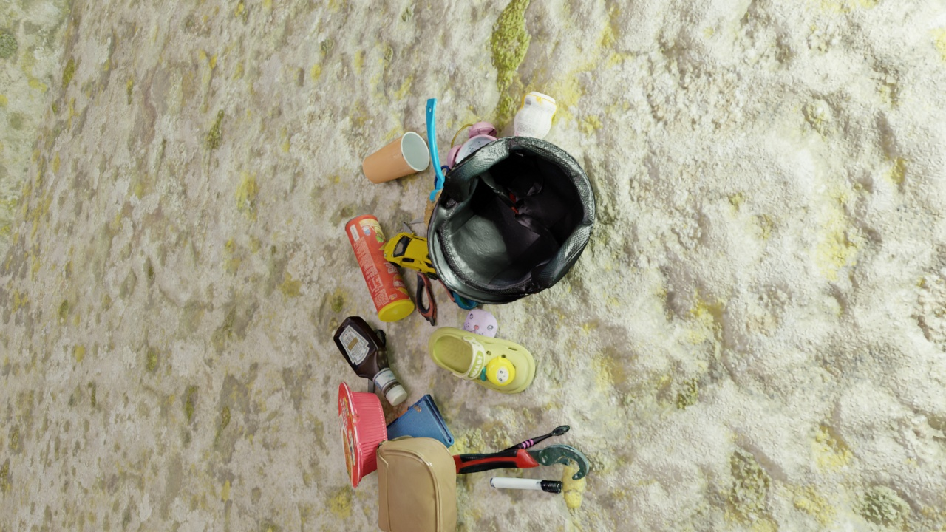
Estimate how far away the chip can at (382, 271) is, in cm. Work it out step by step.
Edge pixels: (359, 216), (399, 320)
Physical span across the line of sight ≈ 21.8 cm
Apparent span = √((399 − 359)² + (320 − 216)²) = 111 px
Focal length ≈ 680 px
Depth = focal length × physical span ÷ apparent span = 680 × 21.8 ÷ 111 = 133.5 cm
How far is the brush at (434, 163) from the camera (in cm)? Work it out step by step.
Edge pixels: (428, 99), (427, 229)
Physical span across the line of sight ≈ 23.7 cm
Apparent span = √((428 − 427)² + (229 − 99)²) = 130 px
Depth = focal length × physical span ÷ apparent span = 680 × 23.7 ÷ 130 = 124.0 cm
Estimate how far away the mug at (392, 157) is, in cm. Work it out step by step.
Edge pixels: (362, 169), (428, 148)
Physical span across the line of sight ≈ 13.7 cm
Apparent span = √((428 − 362)² + (169 − 148)²) = 69 px
Depth = focal length × physical span ÷ apparent span = 680 × 13.7 ÷ 69 = 135.0 cm
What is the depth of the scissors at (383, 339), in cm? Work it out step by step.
Edge pixels: (382, 329), (373, 392)
Physical span across the line of sight ≈ 12.6 cm
Apparent span = √((382 − 373)² + (392 − 329)²) = 64 px
Depth = focal length × physical span ÷ apparent span = 680 × 12.6 ÷ 64 = 133.9 cm
